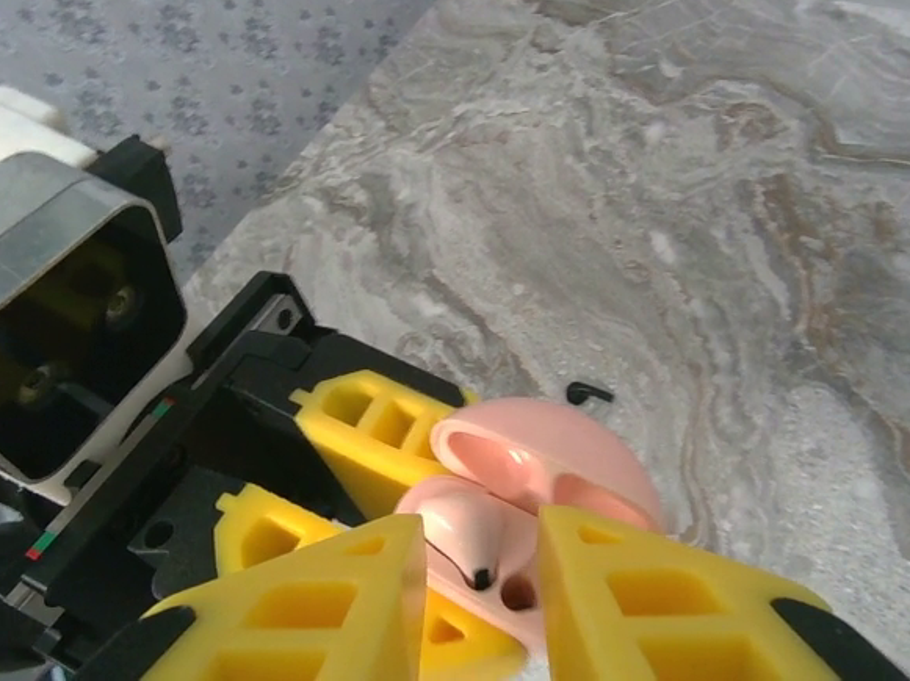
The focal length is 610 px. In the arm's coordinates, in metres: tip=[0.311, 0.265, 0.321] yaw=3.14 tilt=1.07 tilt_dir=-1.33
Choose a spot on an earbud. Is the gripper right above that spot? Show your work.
Earbud: pixel (462, 523)
Going straight down, the gripper lands at: (534, 563)
Offset right in the image ≈ -0.011 m
Offset up in the image ≈ 0.007 m
Image right, in the arm's axes = (cos(yaw), sin(yaw)) = (cos(3.14), sin(3.14)) = (-1.000, 0.002)
Image up, in the arm's axes = (-sin(yaw), cos(yaw)) = (-0.002, -1.000)
Move = offset right × image right + offset up × image up = -0.011 × (-1.000, 0.002) + 0.007 × (-0.002, -1.000) = (0.011, -0.007) m
Target = tip + move = (0.311, 0.265) + (0.011, -0.007) = (0.322, 0.258) m
Length of the move = √(0.011² + (-0.007)²) = 0.013 m
Lined up (within 0.02 m)? 0.013 < 0.02, so yes
